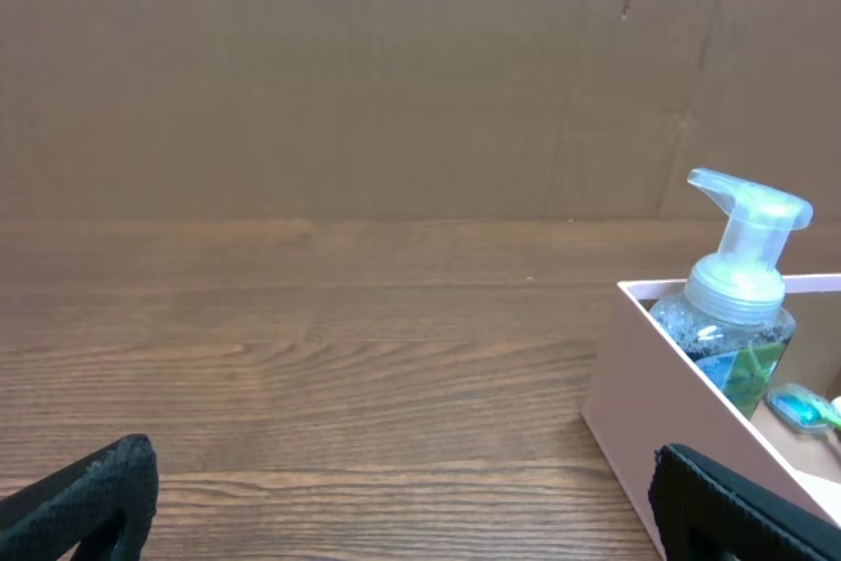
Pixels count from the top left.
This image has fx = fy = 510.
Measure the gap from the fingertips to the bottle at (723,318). about 0.217 metres
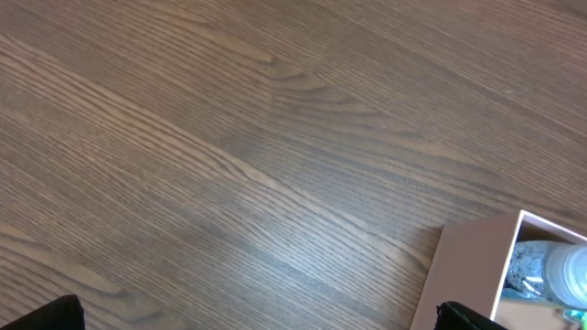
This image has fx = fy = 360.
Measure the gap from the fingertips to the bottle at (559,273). about 0.251 metres
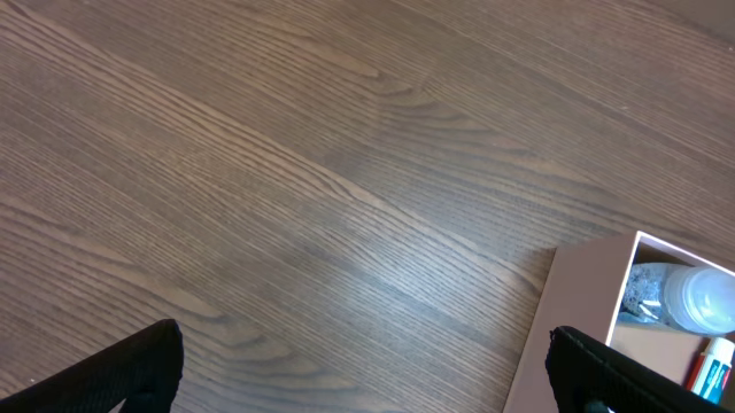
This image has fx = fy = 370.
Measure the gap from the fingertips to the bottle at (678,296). about 0.251 metres
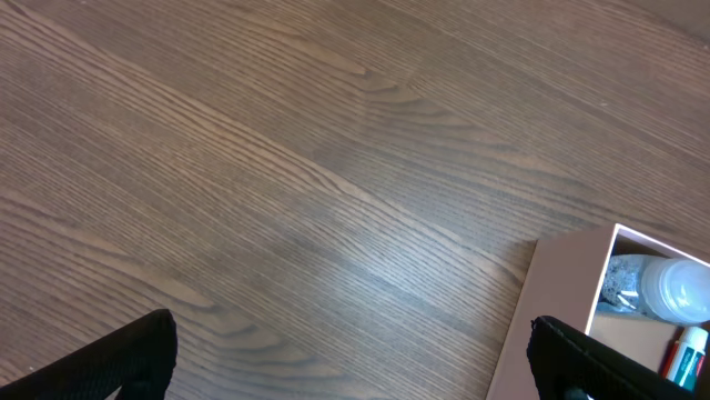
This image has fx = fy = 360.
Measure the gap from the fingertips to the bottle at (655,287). about 0.251 metres
